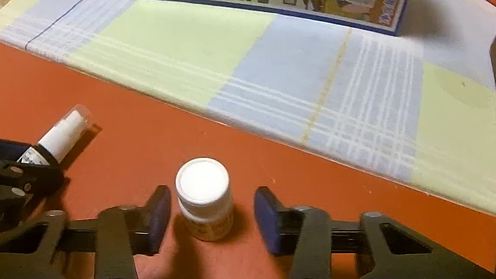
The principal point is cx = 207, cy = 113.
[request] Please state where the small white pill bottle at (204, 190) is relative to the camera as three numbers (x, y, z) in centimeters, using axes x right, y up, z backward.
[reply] (-0.3, -3.3, -14.1)
